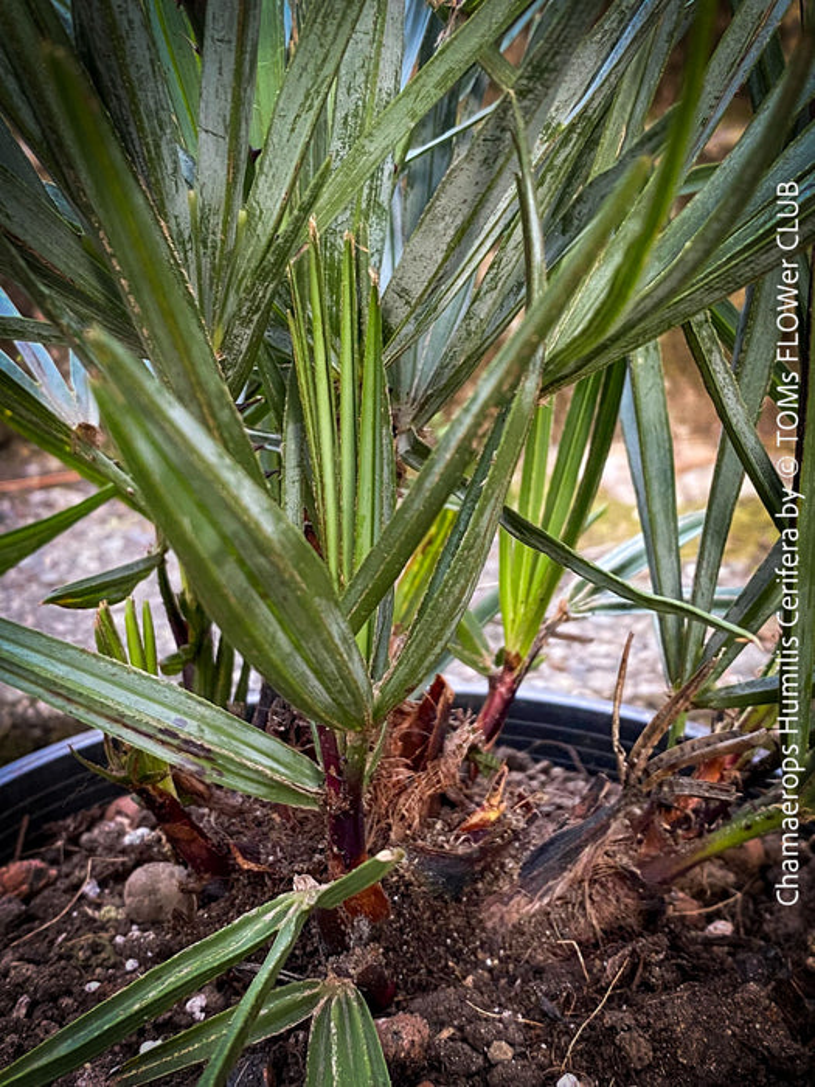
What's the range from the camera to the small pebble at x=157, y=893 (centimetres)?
35.1 centimetres
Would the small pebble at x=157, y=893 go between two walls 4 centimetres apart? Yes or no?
yes
